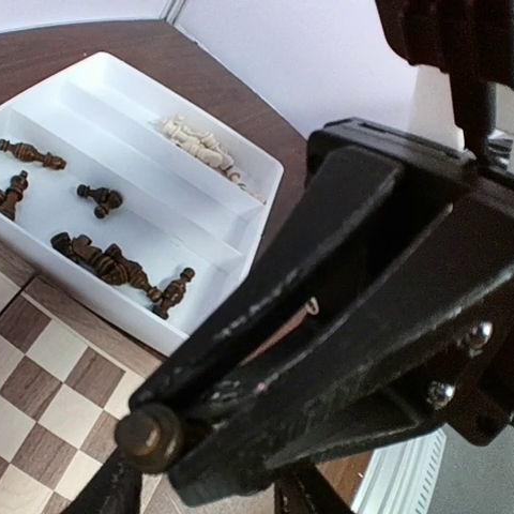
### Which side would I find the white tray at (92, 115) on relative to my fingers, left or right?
For the white tray at (92, 115), it's left.

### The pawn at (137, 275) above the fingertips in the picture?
Yes.

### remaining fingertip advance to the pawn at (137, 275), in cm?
18.8 centimetres from the fingertips.

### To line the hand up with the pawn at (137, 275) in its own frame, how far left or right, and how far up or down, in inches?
Shift 2.2 inches left and 1.3 inches down.

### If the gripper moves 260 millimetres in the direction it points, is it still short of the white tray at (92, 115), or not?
Yes.

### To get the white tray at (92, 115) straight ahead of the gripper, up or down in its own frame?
Shift up.

